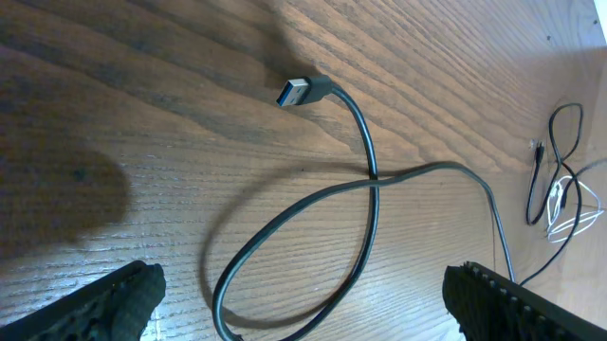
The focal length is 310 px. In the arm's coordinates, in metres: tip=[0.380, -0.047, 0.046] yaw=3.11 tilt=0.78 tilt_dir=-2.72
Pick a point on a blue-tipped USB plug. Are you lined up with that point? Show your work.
Blue-tipped USB plug: at (306, 89)
Spot straight below the gripper: (218, 232)
Offset right in the image ≈ 0.037 m
Offset up in the image ≈ 0.063 m
Image right, in the arm's axes = (cos(yaw), sin(yaw)) = (cos(3.11), sin(3.11)) = (-1.000, 0.032)
Image up, in the arm's axes = (-sin(yaw), cos(yaw)) = (-0.032, -1.000)
Move = offset right · image right + offset up · image up = 0.037 · (-1.000, 0.032) + 0.063 · (-0.032, -1.000) = (-0.039, -0.062) m
New position = tip + move = (0.380, -0.047) + (-0.039, -0.062) = (0.341, -0.109) m
Distance to move = √((-0.039)² + (-0.062)²) = 0.073 m
Lined up (within 0.02 m)? 0.073 ≥ 0.02, so no
